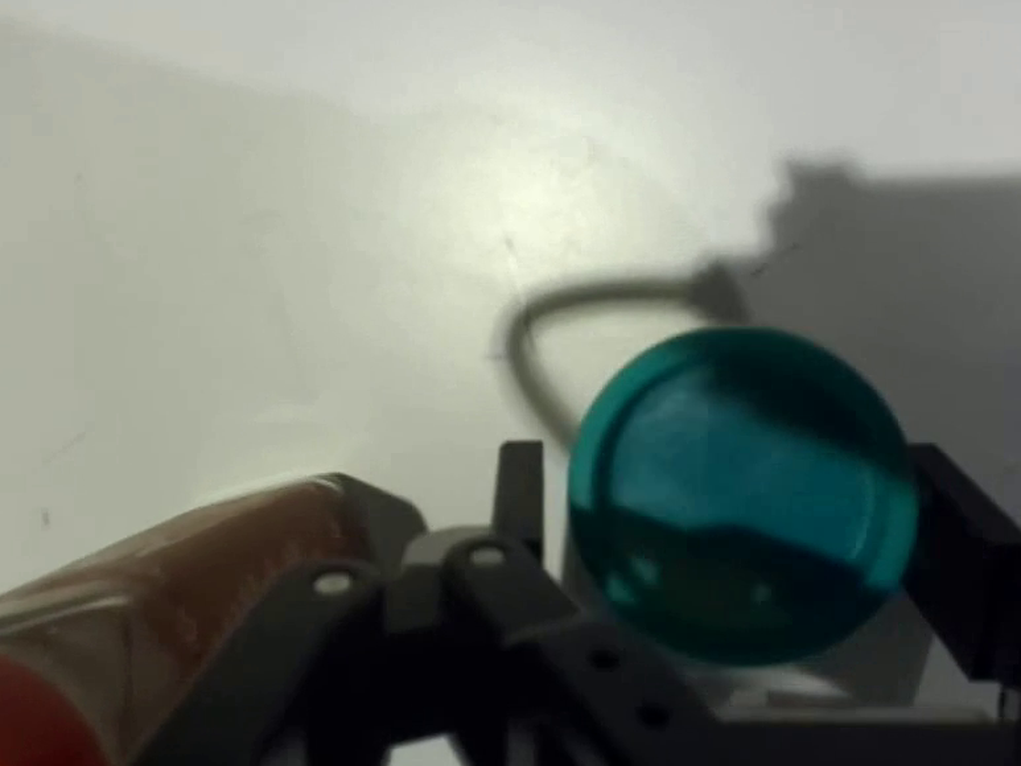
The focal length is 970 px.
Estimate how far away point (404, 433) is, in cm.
20.9
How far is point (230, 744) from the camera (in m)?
0.09
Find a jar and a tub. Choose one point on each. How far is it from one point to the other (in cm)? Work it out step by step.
Jar: at (78, 657), depth ≈ 13.1 cm
Tub: at (745, 497), depth ≈ 14.3 cm
Offset in the image plane ≈ 9.5 cm
Depth offset = 14.3 - 13.1 = 1.2 cm
Total distance = √(offset in the image plane² + depth offset²) = √(9.5² + 1.2²) = 9.6 cm
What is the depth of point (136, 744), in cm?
13.1
